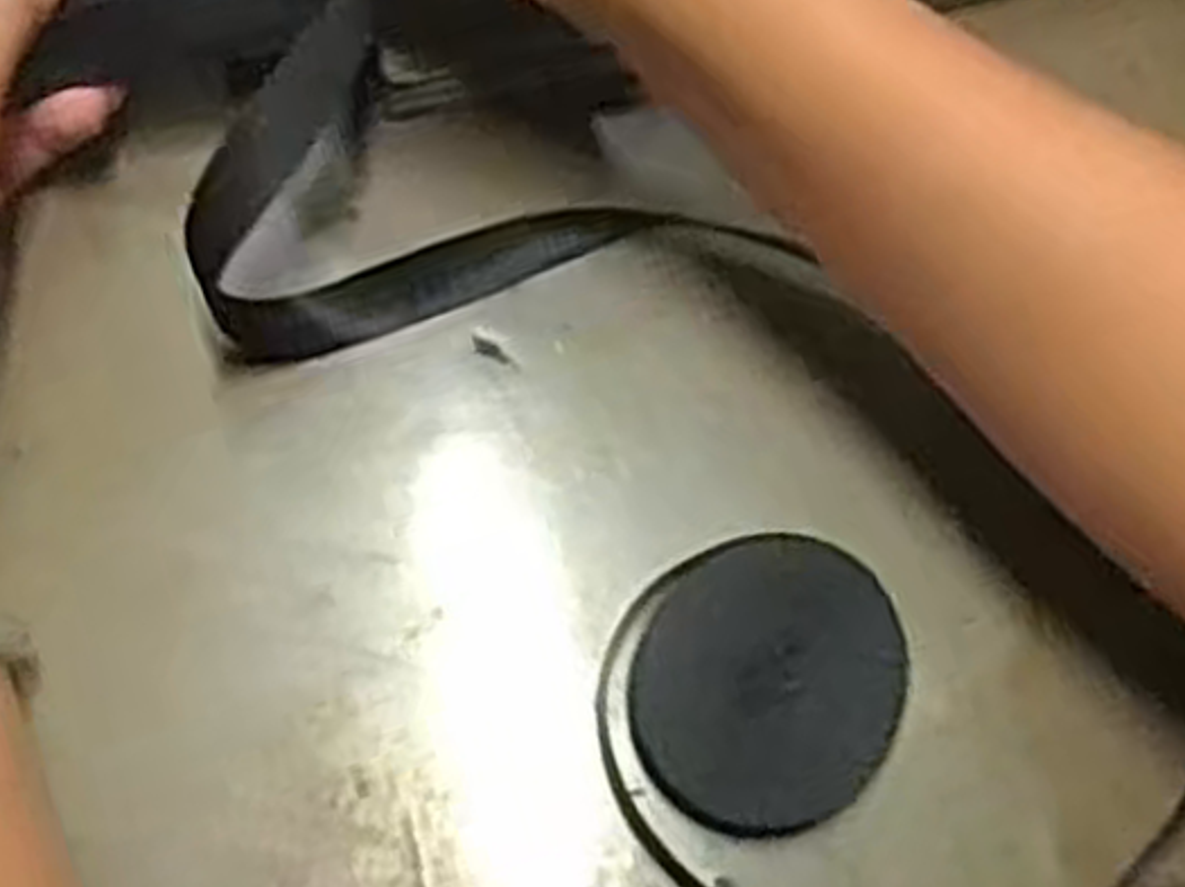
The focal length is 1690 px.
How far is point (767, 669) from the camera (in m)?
0.355
